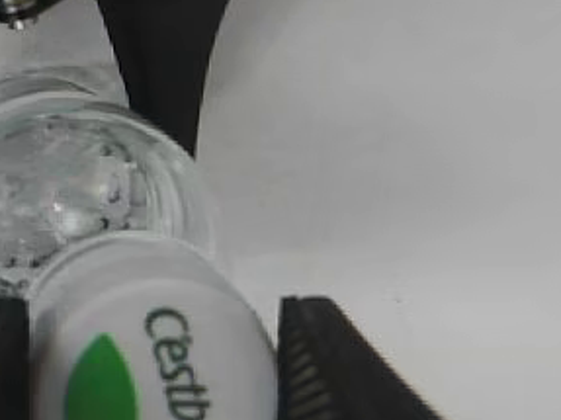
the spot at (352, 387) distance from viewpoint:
9.6 centimetres
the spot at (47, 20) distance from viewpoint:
26.9 centimetres
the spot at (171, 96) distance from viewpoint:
21.3 centimetres
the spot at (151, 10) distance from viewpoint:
20.0 centimetres
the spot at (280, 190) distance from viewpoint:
30.5 centimetres
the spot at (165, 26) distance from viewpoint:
20.3 centimetres
